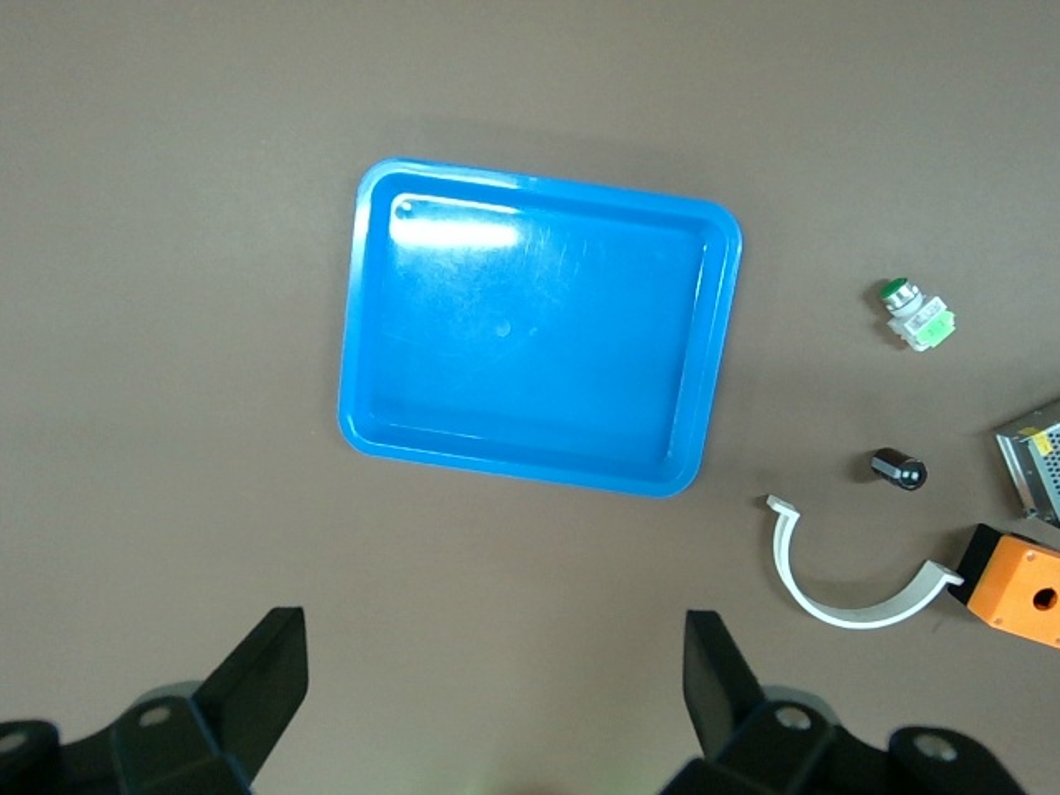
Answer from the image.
> how far is the blue tray @ (535, 318) from the small black cylindrical capacitor @ (903, 471) in real life
[meters] Roughly is fine.
Approximately 0.35m
> Check whether the width of the blue tray is under 0.59m. Answer yes or no.
Yes
> Find the distance between the small black cylindrical capacitor and the camera. [meters] Roughly is fine.
Approximately 0.56m
> Need depth of the blue tray from the camera. [meters] Roughly is fine.
Approximately 0.59m
